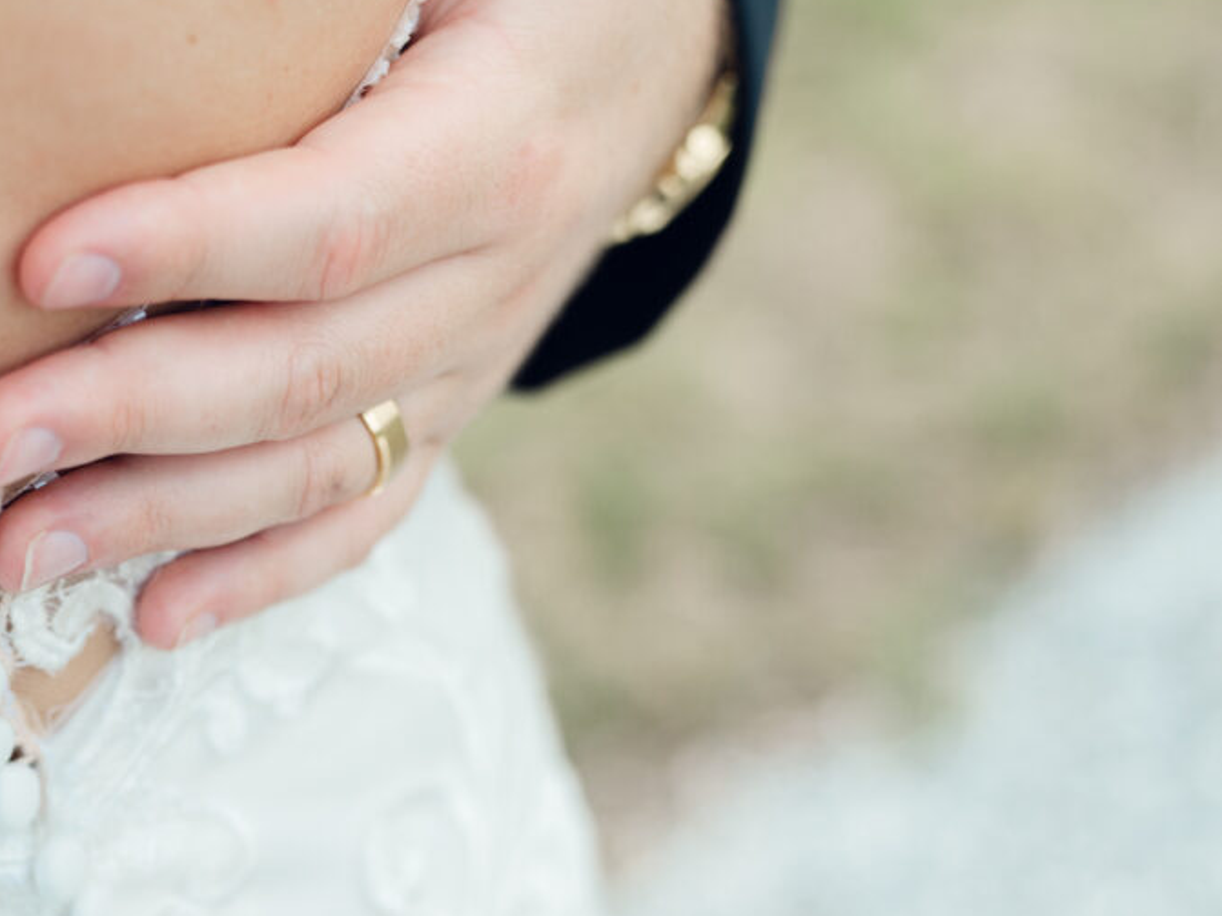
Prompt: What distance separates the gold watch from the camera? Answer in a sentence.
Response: I'd estimate 435 millimetres.

